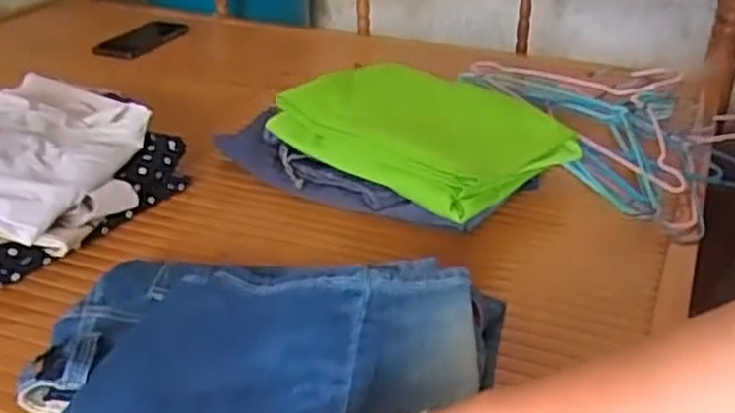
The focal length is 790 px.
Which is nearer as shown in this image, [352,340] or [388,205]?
[352,340]

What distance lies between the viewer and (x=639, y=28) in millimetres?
1616

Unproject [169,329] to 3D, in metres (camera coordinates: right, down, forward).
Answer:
(-0.143, 0.090, 0.582)

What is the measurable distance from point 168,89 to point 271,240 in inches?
17.80

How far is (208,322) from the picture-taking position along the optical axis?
58.6cm

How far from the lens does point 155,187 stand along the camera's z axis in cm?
80.3

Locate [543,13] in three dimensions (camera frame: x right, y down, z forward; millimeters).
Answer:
(361, -394, 1595)

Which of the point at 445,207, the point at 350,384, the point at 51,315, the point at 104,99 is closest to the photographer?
the point at 350,384

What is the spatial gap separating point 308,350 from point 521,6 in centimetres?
86.3

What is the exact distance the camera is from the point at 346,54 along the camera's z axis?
119.8 centimetres

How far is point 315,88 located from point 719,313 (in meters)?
0.581

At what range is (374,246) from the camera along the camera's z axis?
74.5cm

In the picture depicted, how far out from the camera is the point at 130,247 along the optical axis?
28.98 inches

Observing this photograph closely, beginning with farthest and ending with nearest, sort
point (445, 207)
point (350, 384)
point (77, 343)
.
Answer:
point (445, 207) > point (77, 343) > point (350, 384)

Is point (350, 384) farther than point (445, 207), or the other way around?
point (445, 207)

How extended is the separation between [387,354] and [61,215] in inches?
13.73

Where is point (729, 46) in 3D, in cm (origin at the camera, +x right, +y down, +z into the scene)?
(52.6, -23.2, 111.5)

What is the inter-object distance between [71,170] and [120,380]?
25.6 cm

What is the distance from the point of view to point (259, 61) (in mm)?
1204

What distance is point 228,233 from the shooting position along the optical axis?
766 mm

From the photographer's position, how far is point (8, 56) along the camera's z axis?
44.74 inches

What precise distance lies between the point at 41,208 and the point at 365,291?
0.301 m

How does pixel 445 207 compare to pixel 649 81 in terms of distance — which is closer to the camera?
pixel 445 207
